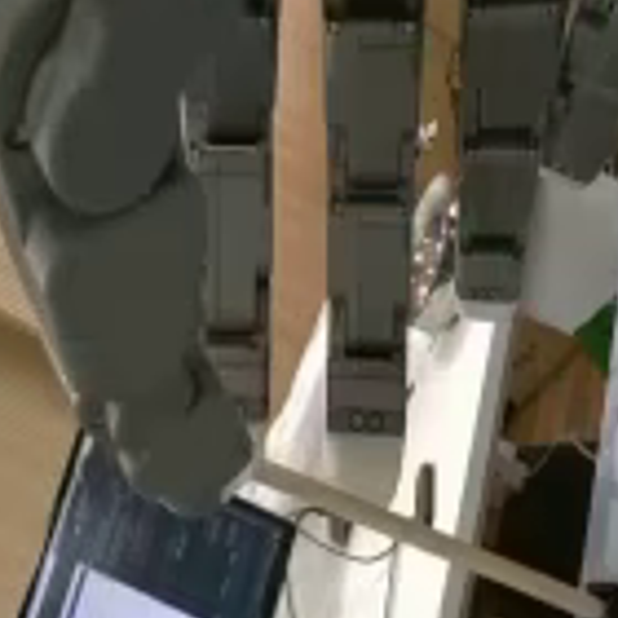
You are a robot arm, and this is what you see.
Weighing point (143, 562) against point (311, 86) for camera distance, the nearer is point (143, 562).
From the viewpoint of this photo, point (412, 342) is 86 centimetres away.
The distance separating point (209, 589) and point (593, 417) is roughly 101 centimetres.
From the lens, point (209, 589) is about 82 centimetres away.
